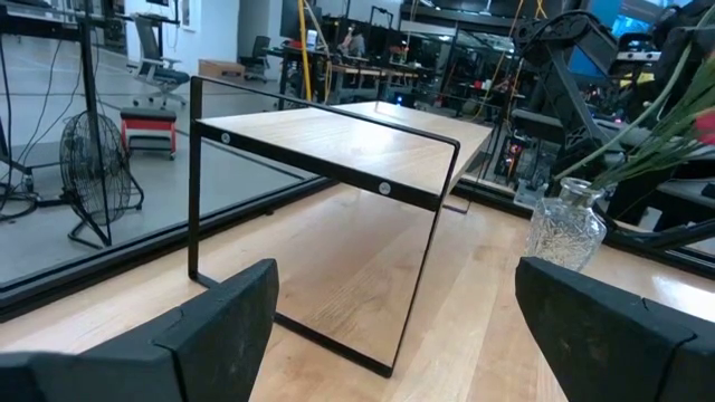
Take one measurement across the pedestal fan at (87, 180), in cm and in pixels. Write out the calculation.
Physical size: about 31.1 cm
Edge pixels: (64, 184), (131, 174)
Size in the image = sqrt((131 - 64)^2 + (184 - 174)^2) = 68 px
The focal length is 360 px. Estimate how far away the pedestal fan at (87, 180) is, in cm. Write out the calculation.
Depth = focal length * physical size / size in the image = 360 * 31.1 / 68 = 164.6 cm
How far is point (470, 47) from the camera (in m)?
3.79
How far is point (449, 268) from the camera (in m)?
0.43
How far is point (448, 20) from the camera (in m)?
3.93
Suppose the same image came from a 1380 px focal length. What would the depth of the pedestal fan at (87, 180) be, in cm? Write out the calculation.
Depth = focal length * physical size / size in the image = 1380 * 31.1 / 68 = 631.1 cm
